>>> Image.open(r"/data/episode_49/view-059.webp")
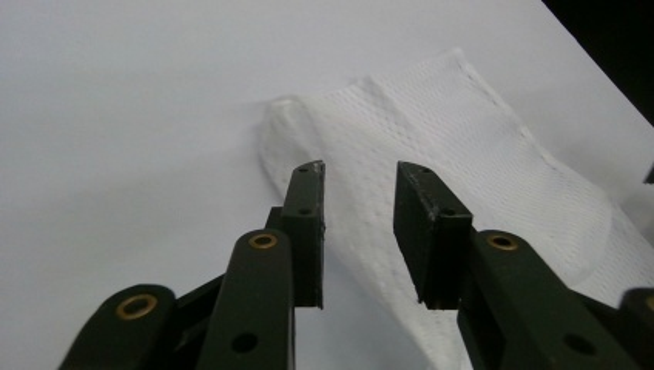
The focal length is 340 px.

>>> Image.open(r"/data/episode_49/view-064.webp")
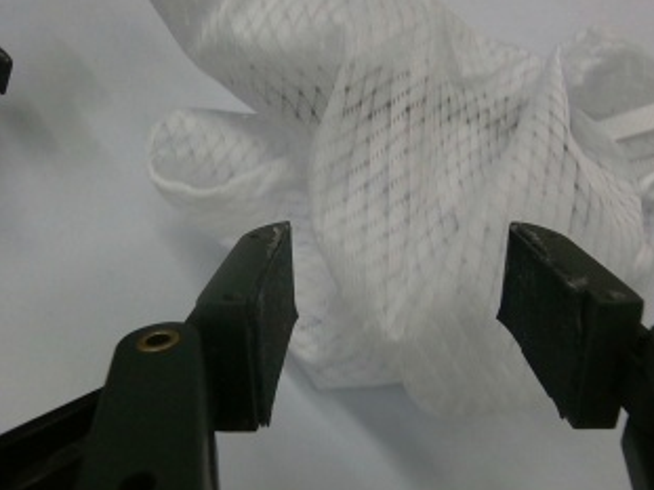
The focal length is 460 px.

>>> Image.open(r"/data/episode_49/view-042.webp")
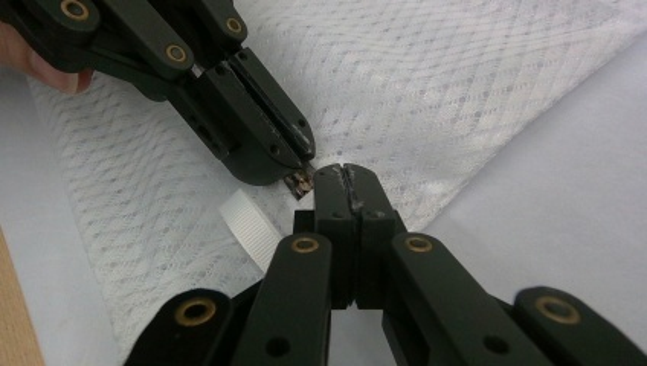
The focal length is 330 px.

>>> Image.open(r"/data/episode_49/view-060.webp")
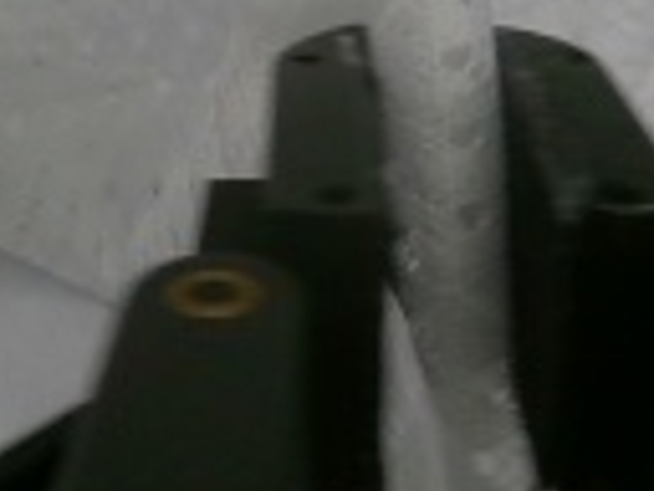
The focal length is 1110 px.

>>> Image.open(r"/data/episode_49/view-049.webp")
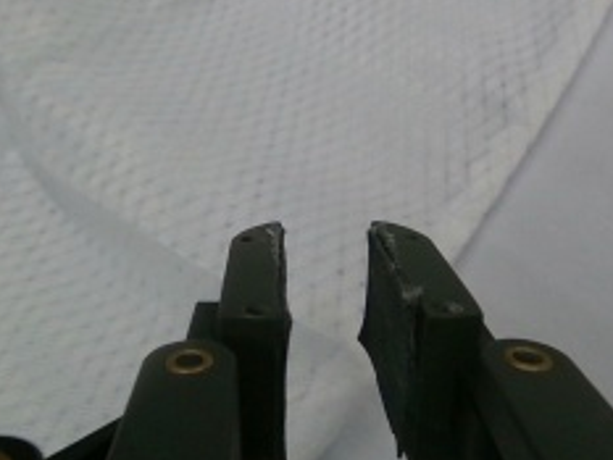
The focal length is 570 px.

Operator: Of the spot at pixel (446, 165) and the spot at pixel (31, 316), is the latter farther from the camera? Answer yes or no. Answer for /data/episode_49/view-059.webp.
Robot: No
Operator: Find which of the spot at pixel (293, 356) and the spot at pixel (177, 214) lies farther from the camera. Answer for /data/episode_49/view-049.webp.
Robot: That's the spot at pixel (177, 214).
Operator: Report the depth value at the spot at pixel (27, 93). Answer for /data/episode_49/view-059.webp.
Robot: Roughly 16.0 cm.
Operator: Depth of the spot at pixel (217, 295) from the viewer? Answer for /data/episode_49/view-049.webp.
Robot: About 16.6 cm from the camera.
